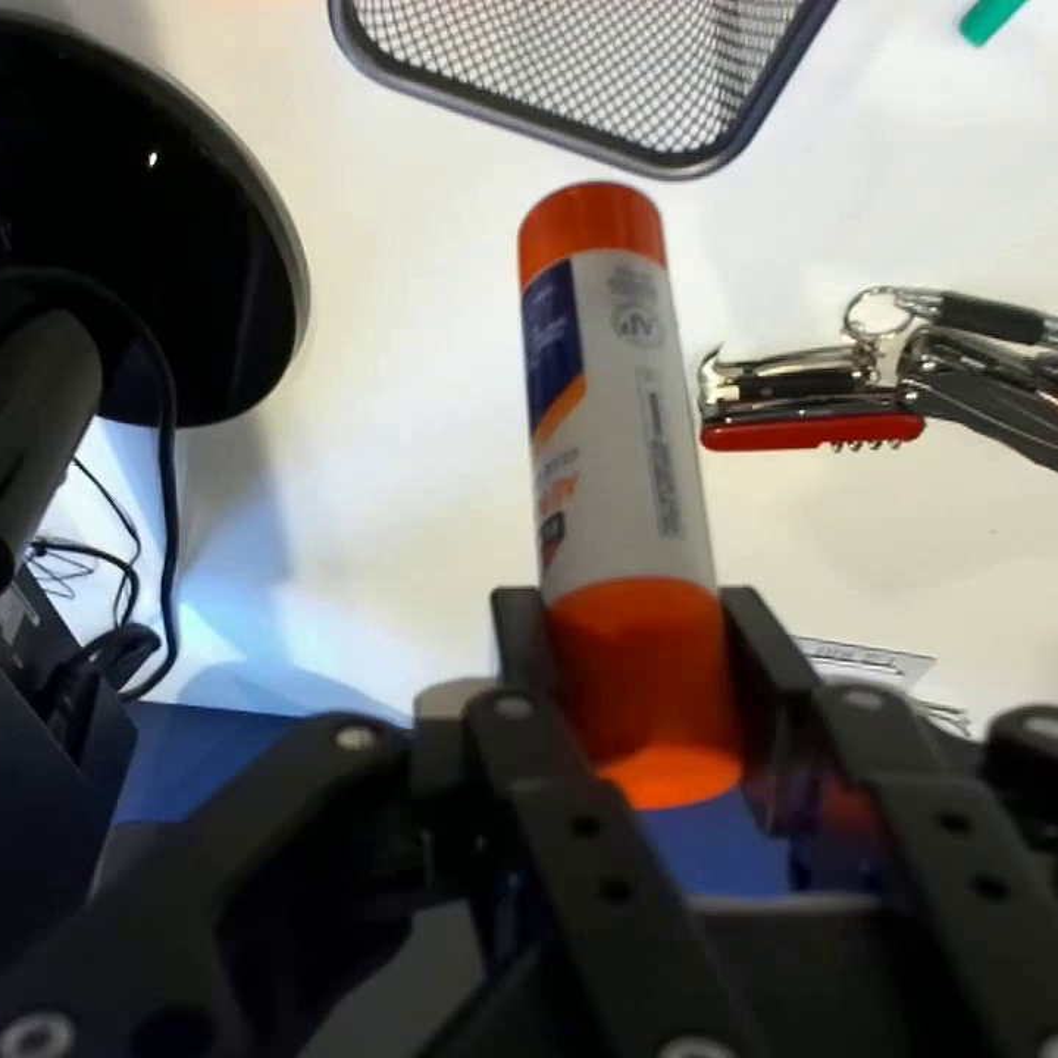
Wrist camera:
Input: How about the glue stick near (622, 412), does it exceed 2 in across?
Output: No
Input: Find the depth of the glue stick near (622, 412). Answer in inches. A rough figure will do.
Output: 7
